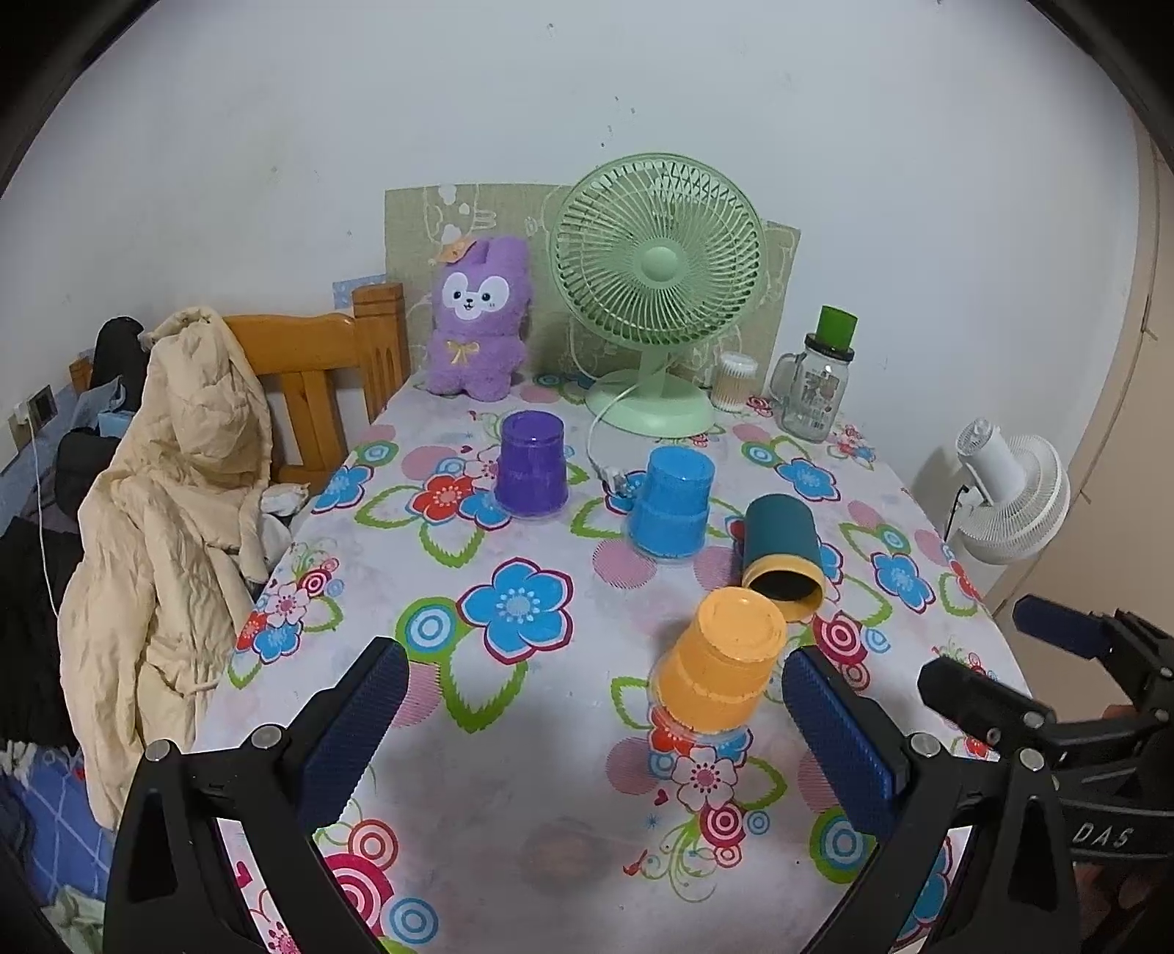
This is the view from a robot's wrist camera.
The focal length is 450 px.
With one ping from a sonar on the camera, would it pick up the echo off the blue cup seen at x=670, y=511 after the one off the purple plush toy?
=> No
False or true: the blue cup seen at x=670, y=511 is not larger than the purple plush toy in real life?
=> True
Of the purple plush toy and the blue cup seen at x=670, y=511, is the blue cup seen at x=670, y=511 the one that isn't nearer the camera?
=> No
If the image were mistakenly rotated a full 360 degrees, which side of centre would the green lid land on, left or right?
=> Right
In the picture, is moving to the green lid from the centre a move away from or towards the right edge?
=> Towards
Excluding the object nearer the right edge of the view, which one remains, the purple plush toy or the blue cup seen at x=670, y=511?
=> The purple plush toy
